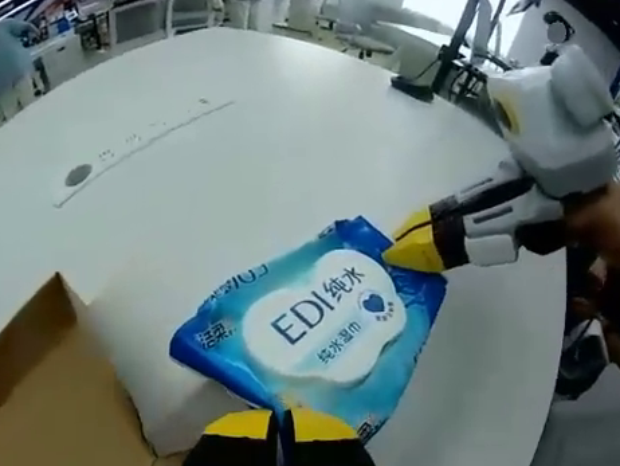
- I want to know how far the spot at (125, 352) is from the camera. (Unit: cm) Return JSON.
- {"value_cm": 16.0}
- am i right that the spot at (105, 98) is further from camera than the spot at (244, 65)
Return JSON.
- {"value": false}
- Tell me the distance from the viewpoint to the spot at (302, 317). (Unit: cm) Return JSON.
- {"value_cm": 14.9}
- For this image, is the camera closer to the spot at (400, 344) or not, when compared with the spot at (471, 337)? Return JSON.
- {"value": true}
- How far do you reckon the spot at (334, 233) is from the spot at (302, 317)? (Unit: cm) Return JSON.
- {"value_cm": 7.5}
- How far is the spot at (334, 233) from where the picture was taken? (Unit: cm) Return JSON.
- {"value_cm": 20.4}
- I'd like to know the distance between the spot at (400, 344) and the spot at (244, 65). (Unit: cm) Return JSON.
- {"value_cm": 57.6}
